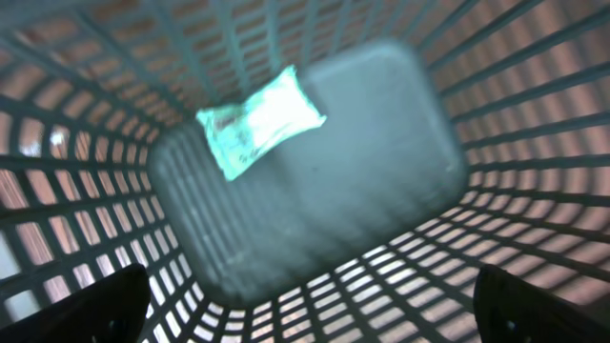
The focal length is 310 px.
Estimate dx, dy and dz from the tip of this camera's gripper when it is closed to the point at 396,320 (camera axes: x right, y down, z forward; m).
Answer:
(0.070, 0.079, 0.140)

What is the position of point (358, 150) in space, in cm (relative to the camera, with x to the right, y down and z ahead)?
(6.5, -2.8, 38.5)

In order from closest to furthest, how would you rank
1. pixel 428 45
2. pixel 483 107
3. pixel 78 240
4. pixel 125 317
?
pixel 125 317
pixel 78 240
pixel 483 107
pixel 428 45

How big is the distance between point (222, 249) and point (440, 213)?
0.266 metres

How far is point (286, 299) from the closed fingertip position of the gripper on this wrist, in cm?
27.2

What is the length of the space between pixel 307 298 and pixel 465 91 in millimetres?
283

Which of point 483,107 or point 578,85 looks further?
point 483,107

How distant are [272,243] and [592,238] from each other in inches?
11.53

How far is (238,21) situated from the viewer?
0.223 meters

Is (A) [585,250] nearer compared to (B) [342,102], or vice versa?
(A) [585,250]

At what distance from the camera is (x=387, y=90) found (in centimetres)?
38.8

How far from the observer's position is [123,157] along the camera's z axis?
295 millimetres

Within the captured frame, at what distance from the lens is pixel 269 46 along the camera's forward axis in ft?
0.909

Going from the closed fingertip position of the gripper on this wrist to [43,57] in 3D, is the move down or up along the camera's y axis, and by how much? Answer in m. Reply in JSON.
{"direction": "up", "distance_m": 0.098}

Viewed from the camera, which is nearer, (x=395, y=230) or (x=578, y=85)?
(x=578, y=85)

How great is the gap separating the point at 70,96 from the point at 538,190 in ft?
1.297

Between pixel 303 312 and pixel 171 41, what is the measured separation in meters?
0.260

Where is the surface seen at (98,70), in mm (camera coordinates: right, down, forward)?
(-137, -67, 202)

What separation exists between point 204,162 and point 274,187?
0.088 metres

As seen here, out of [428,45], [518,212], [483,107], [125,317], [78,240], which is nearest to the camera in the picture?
[125,317]

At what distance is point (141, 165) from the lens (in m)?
0.330

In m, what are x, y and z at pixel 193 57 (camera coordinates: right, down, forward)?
(-0.088, -0.090, 0.241)

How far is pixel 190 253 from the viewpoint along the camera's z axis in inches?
13.90

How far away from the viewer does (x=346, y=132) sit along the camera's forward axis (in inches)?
15.07

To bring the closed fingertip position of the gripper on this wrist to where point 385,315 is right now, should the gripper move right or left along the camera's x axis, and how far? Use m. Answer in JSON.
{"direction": "right", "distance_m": 0.064}

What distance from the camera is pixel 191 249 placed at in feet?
1.167

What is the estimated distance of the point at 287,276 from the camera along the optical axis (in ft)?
1.213
